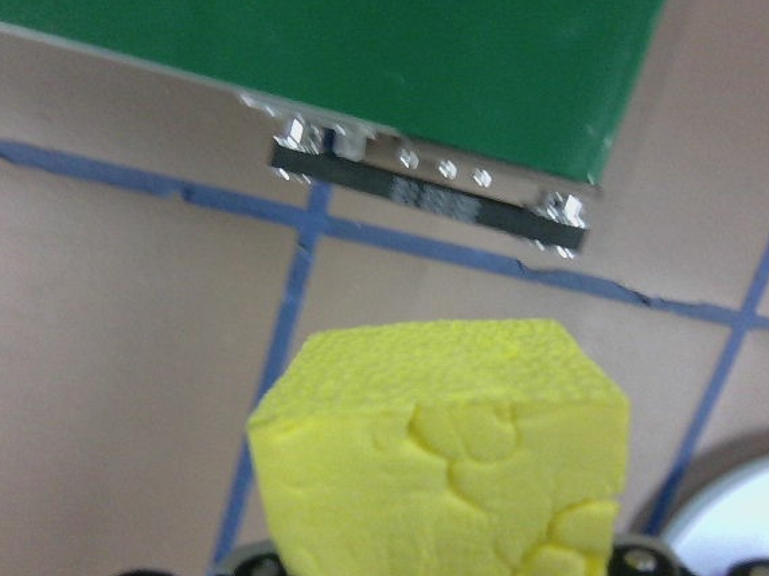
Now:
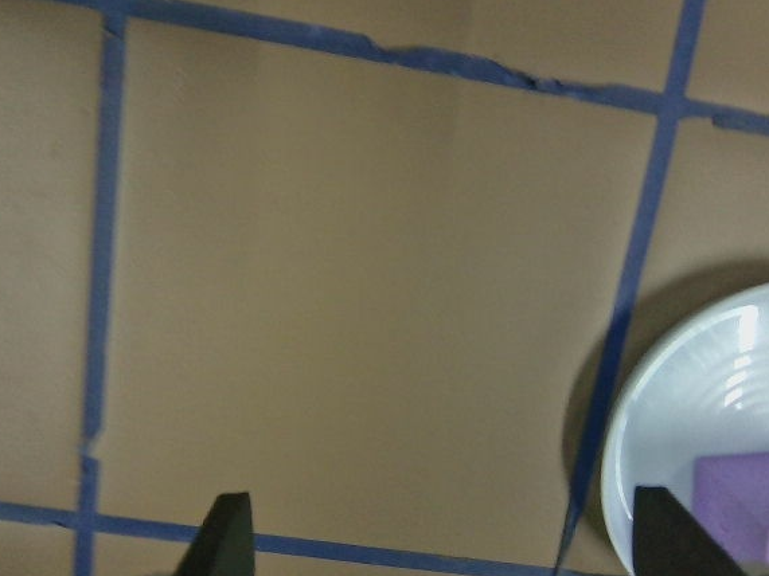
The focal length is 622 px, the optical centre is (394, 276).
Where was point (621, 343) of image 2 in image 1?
[677, 490]
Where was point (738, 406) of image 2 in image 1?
[758, 538]
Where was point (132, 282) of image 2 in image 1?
hidden
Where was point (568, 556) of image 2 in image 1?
out of view
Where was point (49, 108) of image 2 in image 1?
[236, 302]
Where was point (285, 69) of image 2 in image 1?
[448, 282]
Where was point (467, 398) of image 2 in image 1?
hidden
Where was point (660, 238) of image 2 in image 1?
[719, 415]
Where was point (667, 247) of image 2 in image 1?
[723, 422]
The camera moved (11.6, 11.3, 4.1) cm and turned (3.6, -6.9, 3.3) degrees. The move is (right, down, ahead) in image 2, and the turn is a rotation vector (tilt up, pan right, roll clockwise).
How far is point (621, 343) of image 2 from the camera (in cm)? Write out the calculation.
Same point in image 1: (677, 490)
Lens distortion: small
Without the rotation = (677, 490) rotated by (-3.6, 6.9, -3.3) degrees = (796, 531)
Shift in y = 531 - 343 = 188 px
Pixels from centre = 531 - 276 = 255 px
Depth = (focal length · move down - pixels from centre · move ahead) / shift = (622 · 11.3 - 255 · 4.1) / 188 = (7028.6 - 1045.5) / 188 = 5983.1 / 188 = 31.8 cm
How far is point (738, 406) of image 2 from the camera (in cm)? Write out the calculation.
Same point in image 1: (758, 538)
Lens distortion: small
Without the rotation = (758, 538) rotated by (-3.6, 6.9, -3.3) degrees = (898, 584)
Shift in y = 584 - 406 = 178 px
Pixels from centre = 584 - 276 = 308 px
Depth = (focal length · move down - pixels from centre · move ahead) / shift = (622 · 11.3 - 308 · 4.1) / 178 = (7028.6 - 1262.8) / 178 = 5765.8 / 178 = 32.4 cm
